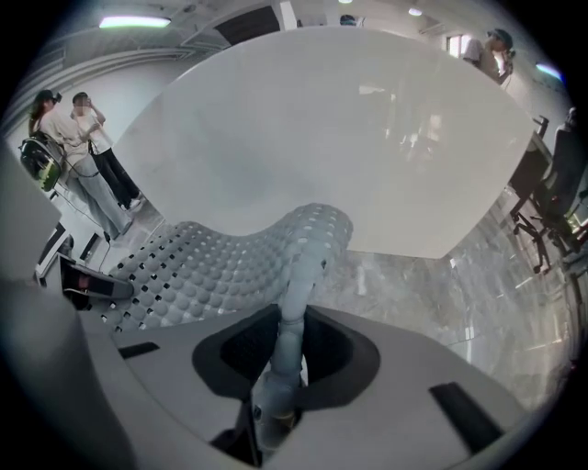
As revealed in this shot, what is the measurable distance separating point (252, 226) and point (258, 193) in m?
0.16

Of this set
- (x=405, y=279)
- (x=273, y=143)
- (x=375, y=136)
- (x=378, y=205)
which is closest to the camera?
(x=375, y=136)

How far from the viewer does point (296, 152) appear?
275mm

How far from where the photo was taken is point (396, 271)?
40.7cm

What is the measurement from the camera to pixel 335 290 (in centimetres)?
40.9

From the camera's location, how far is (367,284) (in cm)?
40.1

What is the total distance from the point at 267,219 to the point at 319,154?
264 millimetres

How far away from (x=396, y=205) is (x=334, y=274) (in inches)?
10.98

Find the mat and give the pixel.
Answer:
(212, 267)

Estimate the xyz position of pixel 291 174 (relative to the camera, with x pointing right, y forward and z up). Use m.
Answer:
(-0.001, 0.318, 0.152)

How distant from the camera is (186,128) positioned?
0.24m

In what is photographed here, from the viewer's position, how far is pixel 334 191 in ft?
1.08

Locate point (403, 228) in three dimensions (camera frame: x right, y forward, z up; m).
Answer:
(0.337, 0.353, 0.029)

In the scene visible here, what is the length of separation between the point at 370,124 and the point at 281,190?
0.26 m

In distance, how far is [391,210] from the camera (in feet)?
1.07

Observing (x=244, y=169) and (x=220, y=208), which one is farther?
(x=220, y=208)

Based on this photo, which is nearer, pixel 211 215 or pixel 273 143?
pixel 273 143

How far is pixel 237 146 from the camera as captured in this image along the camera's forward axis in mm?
280
